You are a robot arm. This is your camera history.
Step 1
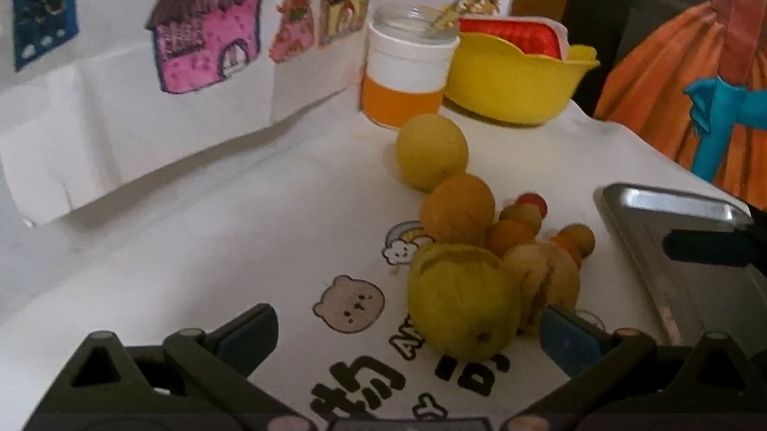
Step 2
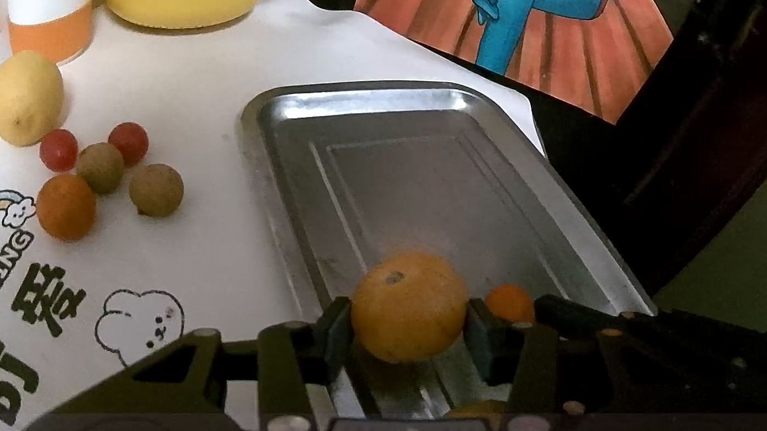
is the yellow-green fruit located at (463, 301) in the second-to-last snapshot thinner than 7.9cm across Yes
